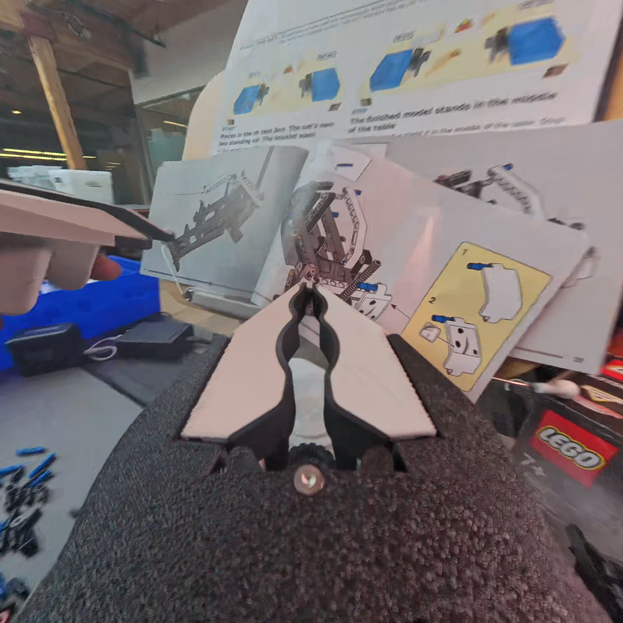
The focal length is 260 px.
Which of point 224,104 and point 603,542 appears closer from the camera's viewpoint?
point 603,542

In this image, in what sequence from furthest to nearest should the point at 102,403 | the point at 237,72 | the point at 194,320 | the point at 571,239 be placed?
the point at 194,320, the point at 102,403, the point at 237,72, the point at 571,239

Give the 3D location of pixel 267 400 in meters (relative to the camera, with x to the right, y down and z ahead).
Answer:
(-0.012, 0.024, 0.072)

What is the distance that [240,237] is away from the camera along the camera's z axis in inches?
9.04

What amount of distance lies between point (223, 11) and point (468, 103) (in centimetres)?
514.1

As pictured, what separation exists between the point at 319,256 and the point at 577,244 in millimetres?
140

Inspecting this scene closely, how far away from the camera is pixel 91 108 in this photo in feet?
16.15

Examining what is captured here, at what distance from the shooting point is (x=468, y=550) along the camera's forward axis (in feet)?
0.14

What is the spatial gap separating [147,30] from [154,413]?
250.45 inches

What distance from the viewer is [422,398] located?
7.3 cm

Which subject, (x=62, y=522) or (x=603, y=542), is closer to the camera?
(x=603, y=542)

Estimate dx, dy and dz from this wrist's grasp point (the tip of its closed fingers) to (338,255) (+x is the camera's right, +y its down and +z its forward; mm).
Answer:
(19, -23, 25)

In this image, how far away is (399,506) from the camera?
1.89 inches

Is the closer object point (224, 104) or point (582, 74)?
point (582, 74)

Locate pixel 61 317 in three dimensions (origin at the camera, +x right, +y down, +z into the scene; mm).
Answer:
(-421, 10, 440)

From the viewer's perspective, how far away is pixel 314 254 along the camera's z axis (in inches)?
7.25

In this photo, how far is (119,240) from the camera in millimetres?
131

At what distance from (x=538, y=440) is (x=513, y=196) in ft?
0.47

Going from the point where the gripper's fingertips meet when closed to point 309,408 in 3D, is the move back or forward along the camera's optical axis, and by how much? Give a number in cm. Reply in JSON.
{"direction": "forward", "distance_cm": 16.7}

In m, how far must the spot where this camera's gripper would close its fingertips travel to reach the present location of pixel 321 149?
0.11

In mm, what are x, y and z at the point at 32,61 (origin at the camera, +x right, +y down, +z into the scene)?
(-4341, -3882, 4064)

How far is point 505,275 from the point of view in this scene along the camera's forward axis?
0.471 ft

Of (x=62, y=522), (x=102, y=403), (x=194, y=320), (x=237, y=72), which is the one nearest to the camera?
(x=62, y=522)

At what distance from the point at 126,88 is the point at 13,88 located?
5.734 feet

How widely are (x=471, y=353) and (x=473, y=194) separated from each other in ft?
0.31

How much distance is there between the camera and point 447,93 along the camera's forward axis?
0.17 metres

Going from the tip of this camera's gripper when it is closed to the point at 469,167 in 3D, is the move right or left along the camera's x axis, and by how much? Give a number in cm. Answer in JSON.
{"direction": "right", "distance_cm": 9.5}
